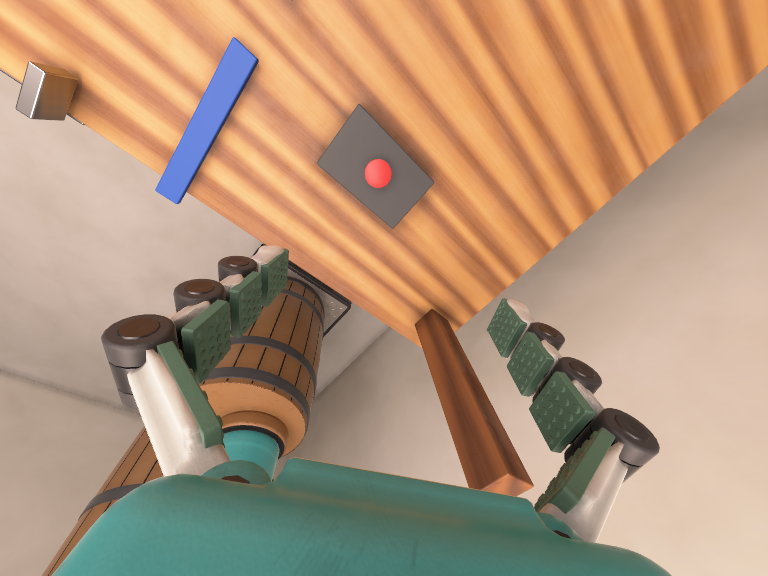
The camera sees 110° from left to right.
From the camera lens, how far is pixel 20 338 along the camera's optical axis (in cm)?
134.7

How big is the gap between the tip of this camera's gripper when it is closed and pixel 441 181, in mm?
323

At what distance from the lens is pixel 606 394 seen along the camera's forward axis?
62.0 cm

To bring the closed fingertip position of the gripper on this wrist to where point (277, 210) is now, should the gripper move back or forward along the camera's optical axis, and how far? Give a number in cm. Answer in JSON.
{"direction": "forward", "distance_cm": 26.1}

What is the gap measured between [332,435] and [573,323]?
3.917 ft

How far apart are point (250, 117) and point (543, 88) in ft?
1.294

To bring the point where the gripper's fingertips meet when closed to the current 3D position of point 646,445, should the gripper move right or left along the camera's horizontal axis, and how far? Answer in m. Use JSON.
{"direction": "right", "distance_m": 0.069}

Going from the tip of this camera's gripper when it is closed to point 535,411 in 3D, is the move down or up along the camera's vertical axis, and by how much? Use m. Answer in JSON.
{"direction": "down", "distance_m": 0.047}

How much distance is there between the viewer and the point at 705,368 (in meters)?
0.526

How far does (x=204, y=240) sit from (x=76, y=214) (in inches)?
18.61

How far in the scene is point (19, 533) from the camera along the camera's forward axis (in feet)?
3.719

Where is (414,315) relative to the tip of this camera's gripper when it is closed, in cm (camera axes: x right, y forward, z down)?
(5.5, 38.5, 5.2)

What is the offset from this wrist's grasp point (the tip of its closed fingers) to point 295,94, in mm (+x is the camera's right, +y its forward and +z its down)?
(-118, 194, -248)

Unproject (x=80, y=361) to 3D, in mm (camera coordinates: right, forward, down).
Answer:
(-1625, 1449, 394)

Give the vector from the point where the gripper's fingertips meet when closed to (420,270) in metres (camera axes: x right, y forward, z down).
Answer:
(0.060, 0.337, -0.033)

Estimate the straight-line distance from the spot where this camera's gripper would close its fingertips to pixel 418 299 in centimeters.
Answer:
37.3

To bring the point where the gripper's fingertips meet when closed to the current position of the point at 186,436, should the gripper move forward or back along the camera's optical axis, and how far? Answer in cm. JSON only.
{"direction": "back", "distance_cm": 9.5}

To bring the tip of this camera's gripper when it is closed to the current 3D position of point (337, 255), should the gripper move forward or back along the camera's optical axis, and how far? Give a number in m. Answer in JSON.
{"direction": "forward", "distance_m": 0.306}

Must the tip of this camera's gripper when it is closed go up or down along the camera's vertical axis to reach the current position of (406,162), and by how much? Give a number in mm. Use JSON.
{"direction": "up", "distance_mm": 173}

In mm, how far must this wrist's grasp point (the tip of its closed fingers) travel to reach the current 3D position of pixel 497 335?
60
